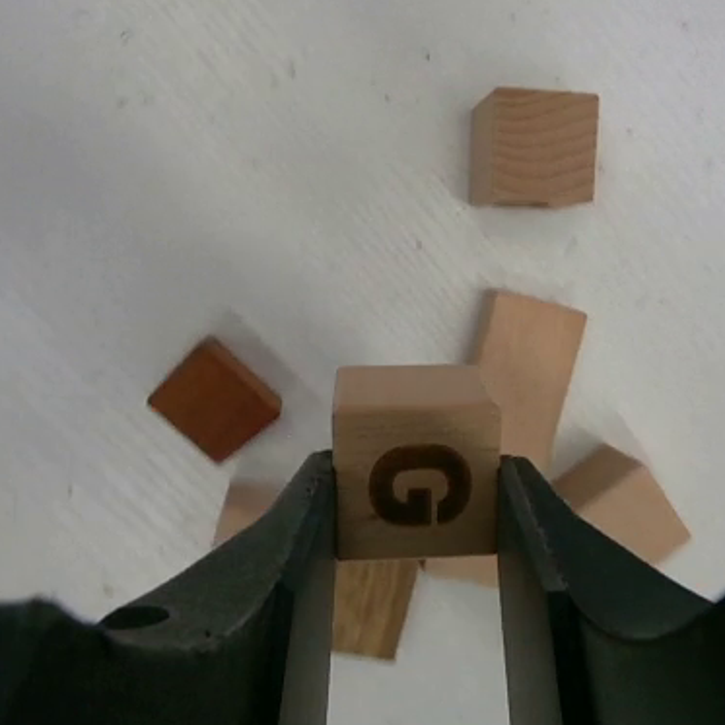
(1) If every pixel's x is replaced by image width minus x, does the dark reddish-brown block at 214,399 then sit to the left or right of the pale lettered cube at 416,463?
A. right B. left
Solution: A
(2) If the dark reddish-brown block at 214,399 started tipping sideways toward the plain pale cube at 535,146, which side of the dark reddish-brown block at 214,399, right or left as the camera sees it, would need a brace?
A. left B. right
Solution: B
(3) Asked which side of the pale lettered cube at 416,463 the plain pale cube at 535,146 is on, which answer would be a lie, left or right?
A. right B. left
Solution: B
